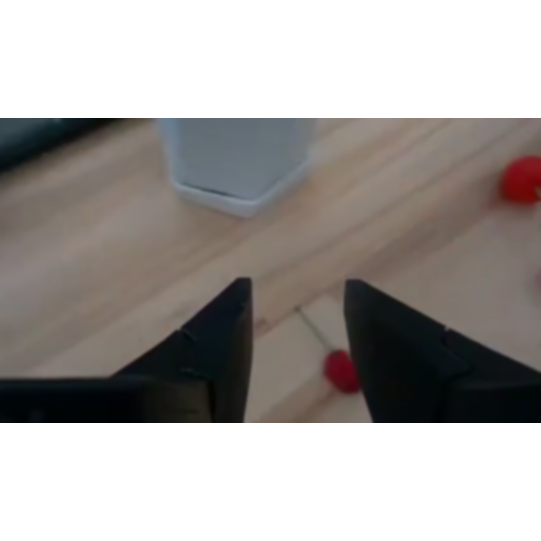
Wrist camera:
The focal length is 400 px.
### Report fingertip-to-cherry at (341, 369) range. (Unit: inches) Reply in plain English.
approx 7.0 inches

